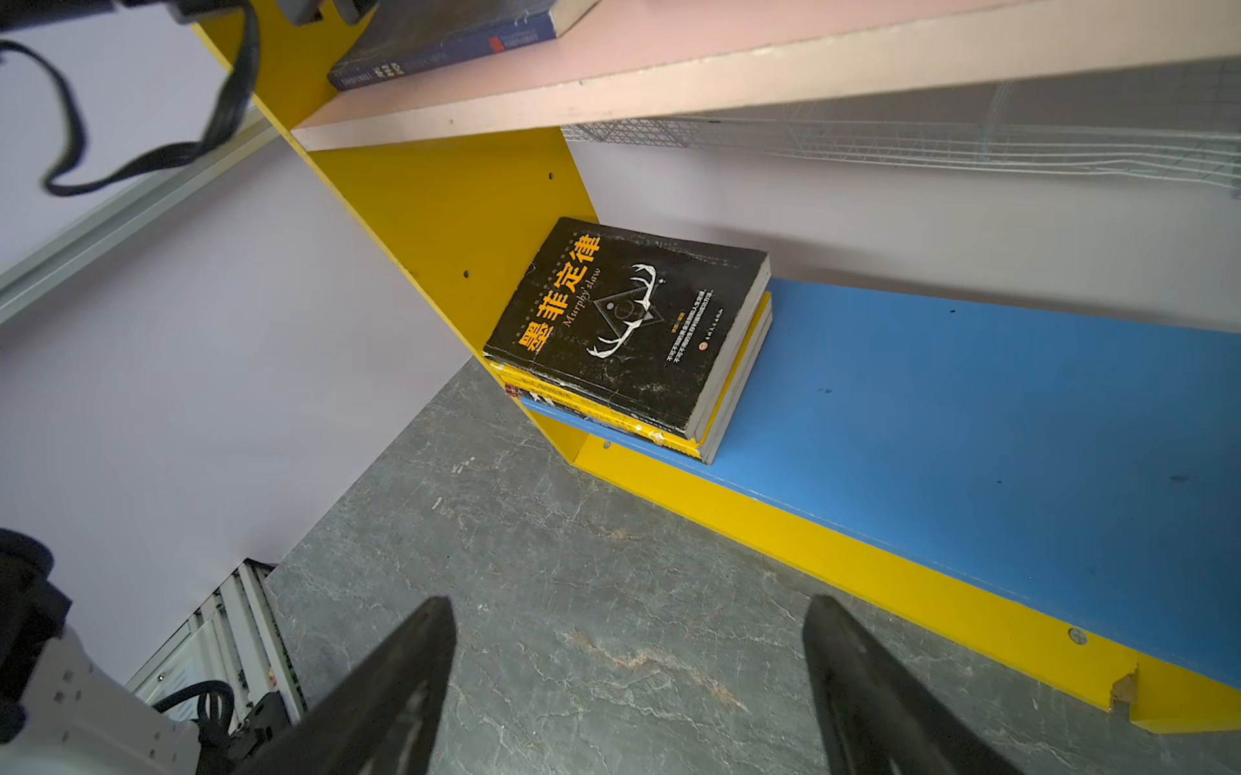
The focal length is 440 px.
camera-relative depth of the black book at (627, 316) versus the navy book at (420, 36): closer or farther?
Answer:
Farther.
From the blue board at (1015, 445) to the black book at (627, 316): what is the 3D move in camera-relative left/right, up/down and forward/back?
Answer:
Left by 0.245 m / up by 0.086 m / forward by 0.074 m.
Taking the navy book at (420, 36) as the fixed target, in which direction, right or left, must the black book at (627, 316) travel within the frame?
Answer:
Left.
